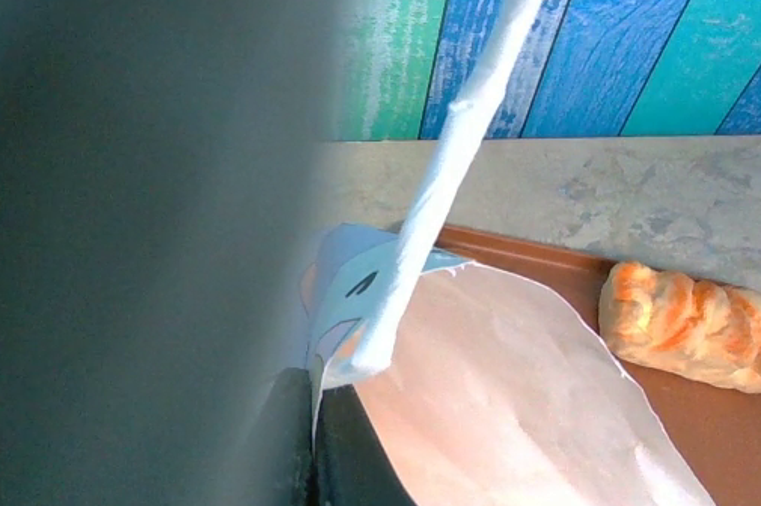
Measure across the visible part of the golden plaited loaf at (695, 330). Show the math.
Real size ≈ 6.1 cm
Edges: (684, 377), (708, 281)
Apparent size = √((708 − 684)² + (377 − 281)²) = 99 px
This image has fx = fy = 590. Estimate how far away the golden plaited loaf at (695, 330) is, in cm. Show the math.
Distance from the camera = focal length × real size ÷ apparent size = 590 × 6.1 ÷ 99 = 36.4 cm
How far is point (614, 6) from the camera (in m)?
0.45
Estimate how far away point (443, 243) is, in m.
0.44
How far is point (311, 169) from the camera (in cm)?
47.8
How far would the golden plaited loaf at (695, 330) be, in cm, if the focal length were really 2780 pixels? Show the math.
Distance from the camera = focal length × real size ÷ apparent size = 2780 × 6.1 ÷ 99 = 171.3 cm
